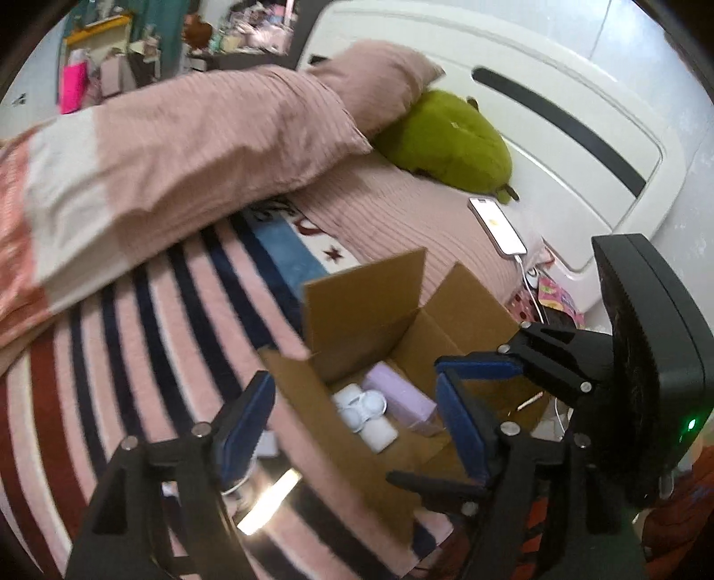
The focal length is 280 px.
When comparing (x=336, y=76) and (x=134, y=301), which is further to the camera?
(x=336, y=76)

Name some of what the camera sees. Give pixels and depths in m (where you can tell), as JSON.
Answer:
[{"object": "open cardboard box", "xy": [371, 308], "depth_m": 0.241}, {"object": "headboard", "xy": [527, 89]}]

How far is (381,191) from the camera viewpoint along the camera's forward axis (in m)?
0.484

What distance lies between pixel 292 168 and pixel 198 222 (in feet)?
0.576

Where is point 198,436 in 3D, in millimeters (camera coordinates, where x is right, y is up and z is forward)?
(-52, -44, 72)

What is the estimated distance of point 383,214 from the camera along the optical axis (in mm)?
446

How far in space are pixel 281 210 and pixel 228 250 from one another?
0.144 m

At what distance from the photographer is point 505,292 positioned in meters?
0.412

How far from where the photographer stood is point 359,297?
0.737ft

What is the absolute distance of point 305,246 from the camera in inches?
18.00

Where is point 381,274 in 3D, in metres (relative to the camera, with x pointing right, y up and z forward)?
(0.022, 0.023, 0.227)

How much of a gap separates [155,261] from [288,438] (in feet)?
1.141

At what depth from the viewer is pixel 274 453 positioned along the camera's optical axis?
0.802ft

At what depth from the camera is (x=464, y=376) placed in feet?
0.578

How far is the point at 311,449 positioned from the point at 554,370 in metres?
0.248

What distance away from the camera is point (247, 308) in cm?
35.8

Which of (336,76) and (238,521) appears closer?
(238,521)

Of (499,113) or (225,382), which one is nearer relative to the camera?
(225,382)
